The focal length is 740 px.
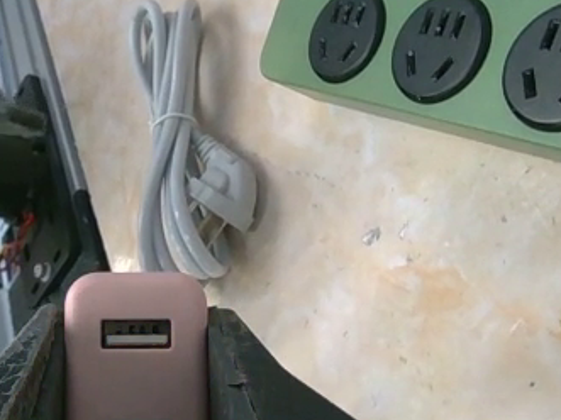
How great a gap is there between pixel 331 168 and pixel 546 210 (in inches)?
3.81

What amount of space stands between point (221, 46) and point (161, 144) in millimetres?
76

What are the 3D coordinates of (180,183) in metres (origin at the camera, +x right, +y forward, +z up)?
(-0.047, 0.332, 0.012)

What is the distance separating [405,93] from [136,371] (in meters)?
0.16

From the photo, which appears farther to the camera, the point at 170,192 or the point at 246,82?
the point at 246,82

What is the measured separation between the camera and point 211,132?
15.12 inches

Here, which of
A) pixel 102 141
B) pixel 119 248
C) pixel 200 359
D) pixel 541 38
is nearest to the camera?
pixel 200 359

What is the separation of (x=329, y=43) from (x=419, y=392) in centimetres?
13.1

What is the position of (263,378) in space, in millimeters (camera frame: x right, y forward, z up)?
(-3, 101, -23)

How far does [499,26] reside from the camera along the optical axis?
0.764 ft

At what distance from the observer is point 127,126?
0.45m

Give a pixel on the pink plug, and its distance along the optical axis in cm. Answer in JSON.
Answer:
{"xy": [134, 386], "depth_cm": 12.4}

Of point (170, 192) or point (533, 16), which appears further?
point (170, 192)

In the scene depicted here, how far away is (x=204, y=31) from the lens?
0.41 metres

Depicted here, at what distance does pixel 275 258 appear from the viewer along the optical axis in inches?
13.01

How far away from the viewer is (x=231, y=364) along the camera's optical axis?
0.11 meters

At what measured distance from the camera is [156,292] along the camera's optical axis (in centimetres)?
12.8

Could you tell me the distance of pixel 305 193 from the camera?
0.32 metres
